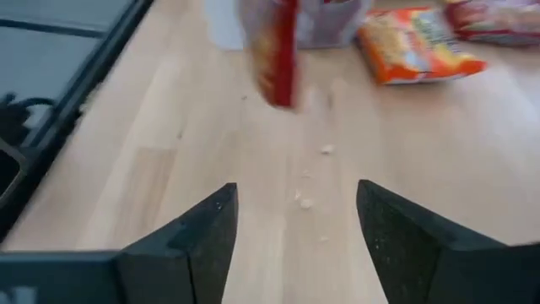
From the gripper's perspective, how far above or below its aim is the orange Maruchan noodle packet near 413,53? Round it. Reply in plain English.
Estimate: 0.05 meters up.
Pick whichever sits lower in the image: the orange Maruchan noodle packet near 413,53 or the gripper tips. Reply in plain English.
In the image, the gripper tips appear lower than the orange Maruchan noodle packet near 413,53.
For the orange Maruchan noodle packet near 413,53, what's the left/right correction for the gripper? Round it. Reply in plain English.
0.15 meters to the right, more or less.
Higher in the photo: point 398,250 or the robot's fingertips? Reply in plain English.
In the photo, the robot's fingertips appear higher than point 398,250.
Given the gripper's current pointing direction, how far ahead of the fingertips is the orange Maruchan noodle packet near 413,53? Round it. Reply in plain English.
Still 0.22 meters.
